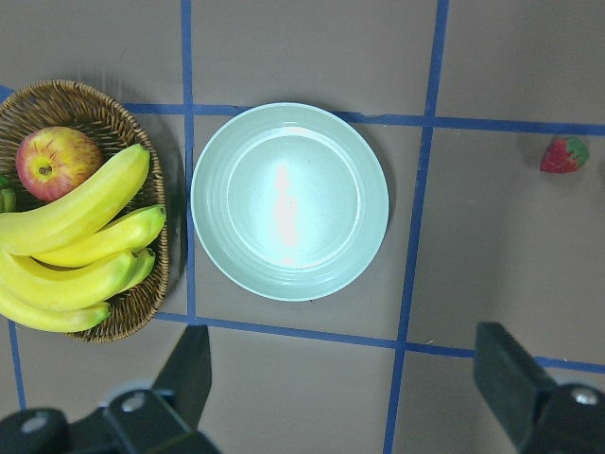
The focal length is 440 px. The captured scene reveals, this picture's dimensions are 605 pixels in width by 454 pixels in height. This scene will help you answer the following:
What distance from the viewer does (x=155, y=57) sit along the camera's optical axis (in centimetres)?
43.8

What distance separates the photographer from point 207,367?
0.465 ft

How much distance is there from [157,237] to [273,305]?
143mm

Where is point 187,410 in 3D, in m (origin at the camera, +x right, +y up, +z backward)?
(-0.033, -0.050, -0.118)

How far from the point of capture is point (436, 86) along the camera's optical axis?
406 mm

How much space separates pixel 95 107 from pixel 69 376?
343 millimetres

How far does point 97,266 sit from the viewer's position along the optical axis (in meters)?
0.425

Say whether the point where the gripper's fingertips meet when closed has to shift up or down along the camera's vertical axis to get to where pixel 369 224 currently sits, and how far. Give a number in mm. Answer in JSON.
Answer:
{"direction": "up", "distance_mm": 40}

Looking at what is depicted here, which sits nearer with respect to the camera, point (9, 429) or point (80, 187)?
point (9, 429)

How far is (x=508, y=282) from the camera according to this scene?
0.442 meters

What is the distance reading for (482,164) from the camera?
16.42 inches

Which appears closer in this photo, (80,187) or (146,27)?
(80,187)

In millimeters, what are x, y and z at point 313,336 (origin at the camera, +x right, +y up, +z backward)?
(4, -122, -490)

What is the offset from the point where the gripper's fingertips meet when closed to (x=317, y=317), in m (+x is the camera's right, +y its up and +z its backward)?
(-0.003, -0.061, -0.324)

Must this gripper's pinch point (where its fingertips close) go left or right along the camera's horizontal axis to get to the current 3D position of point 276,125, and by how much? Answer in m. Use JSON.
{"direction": "left", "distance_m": 0.043}

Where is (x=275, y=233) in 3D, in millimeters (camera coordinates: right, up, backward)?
(-35, -8, -457)

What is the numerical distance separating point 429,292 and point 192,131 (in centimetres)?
29.4

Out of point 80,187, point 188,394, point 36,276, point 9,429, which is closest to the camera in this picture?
point 9,429

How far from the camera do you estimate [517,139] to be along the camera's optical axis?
40.7cm

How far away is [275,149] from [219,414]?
1.080 ft

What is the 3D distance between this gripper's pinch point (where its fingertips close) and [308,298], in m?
0.291

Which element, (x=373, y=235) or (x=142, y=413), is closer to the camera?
(x=142, y=413)

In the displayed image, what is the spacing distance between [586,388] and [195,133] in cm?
41.5

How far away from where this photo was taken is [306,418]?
51.9cm

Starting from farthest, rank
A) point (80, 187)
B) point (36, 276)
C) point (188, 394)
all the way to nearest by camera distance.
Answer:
1. point (36, 276)
2. point (80, 187)
3. point (188, 394)

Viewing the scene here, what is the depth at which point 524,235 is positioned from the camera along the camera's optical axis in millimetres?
428

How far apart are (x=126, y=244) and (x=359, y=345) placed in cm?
26.4
